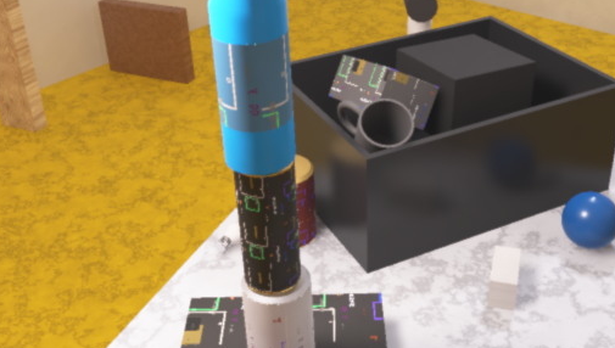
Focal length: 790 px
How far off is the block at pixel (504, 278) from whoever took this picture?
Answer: 0.934m
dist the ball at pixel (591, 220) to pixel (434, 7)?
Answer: 0.474m
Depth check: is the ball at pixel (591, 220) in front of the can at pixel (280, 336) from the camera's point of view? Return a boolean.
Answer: false
